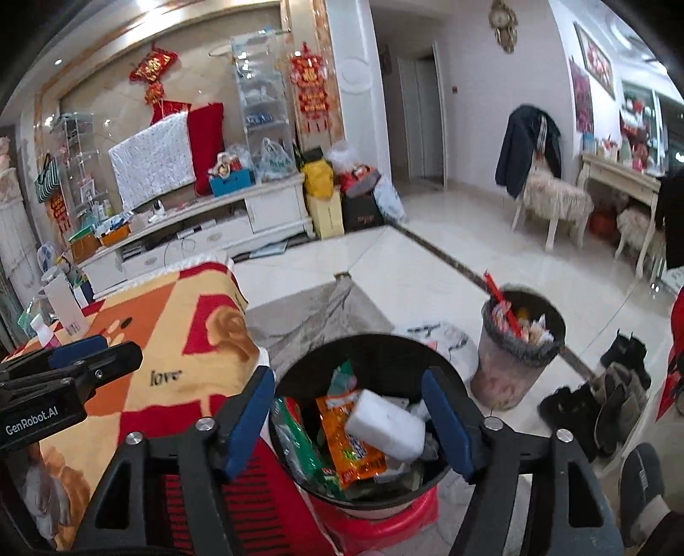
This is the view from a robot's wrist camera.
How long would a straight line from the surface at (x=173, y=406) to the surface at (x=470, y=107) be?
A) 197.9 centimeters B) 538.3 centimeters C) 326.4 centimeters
C

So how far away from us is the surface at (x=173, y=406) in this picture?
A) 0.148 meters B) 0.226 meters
B

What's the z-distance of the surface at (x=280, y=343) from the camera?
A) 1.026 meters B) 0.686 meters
A

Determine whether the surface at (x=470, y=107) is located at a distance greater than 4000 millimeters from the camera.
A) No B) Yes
A

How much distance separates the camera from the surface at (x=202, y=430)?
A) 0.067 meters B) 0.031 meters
A

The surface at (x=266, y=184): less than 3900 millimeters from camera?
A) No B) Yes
B

